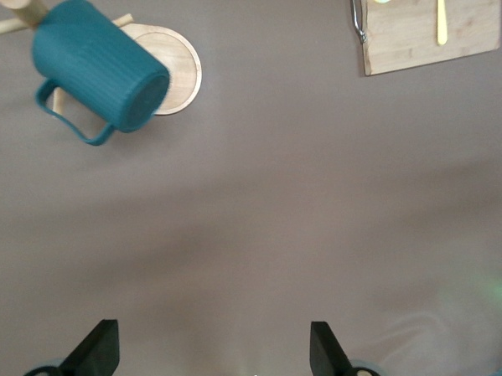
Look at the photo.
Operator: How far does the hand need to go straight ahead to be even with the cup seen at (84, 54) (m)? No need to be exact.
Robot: 0.12 meters.
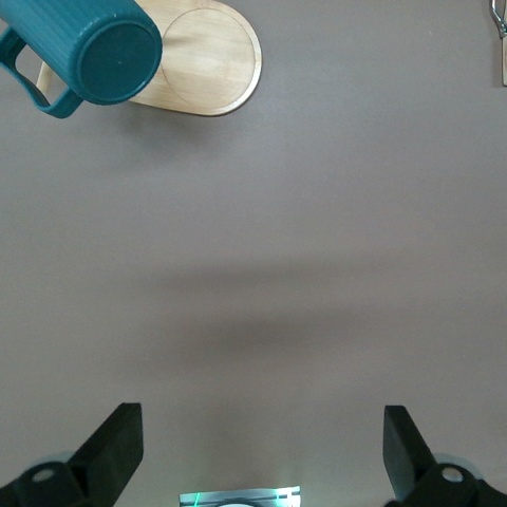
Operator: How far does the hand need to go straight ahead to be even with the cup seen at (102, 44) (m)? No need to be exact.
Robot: 0.12 meters.
